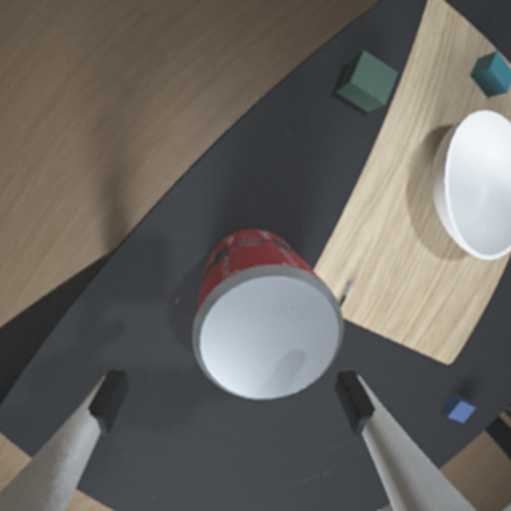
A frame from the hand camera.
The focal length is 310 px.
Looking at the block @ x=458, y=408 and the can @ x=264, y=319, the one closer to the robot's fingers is the can.
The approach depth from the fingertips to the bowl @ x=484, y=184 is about 148 millimeters.
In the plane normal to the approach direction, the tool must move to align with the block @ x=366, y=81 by 95 millimeters right and 145 millimeters up.
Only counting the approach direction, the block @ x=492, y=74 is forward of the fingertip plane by 126 millimeters.
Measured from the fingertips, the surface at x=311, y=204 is 169 millimeters away.
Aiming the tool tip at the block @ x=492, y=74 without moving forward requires 239 millimeters right and 188 millimeters up.
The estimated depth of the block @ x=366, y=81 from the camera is 178 millimeters.
